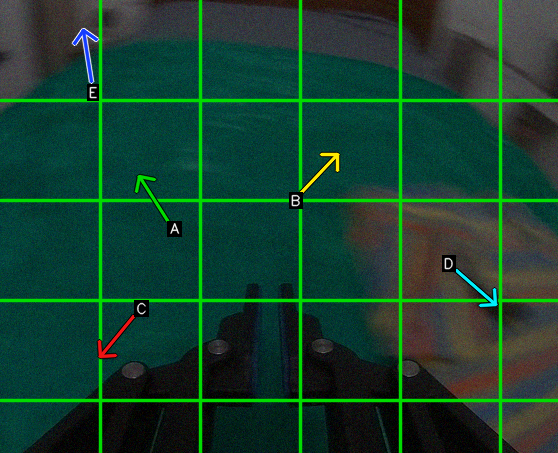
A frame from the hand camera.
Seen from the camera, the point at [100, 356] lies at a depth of 5.5 inches.
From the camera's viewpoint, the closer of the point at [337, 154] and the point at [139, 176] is the point at [139, 176].
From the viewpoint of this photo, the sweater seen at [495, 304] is 7.9 inches away.
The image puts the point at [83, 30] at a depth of 44.2 inches.
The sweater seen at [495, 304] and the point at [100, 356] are 13.3 inches apart.
